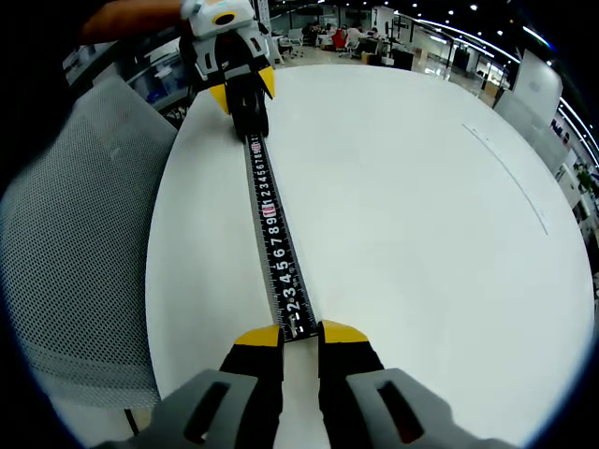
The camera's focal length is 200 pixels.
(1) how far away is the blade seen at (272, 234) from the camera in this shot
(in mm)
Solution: Approx. 156 millimetres.
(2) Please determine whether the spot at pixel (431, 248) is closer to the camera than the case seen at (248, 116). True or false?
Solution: True.
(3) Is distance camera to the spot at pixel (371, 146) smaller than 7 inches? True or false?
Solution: False.
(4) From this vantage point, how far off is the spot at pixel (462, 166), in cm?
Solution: Approx. 21.0 centimetres.
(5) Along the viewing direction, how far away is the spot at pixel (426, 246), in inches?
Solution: Approx. 6.0 inches.
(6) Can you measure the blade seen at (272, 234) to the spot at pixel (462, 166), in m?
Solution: Approx. 0.283 metres.
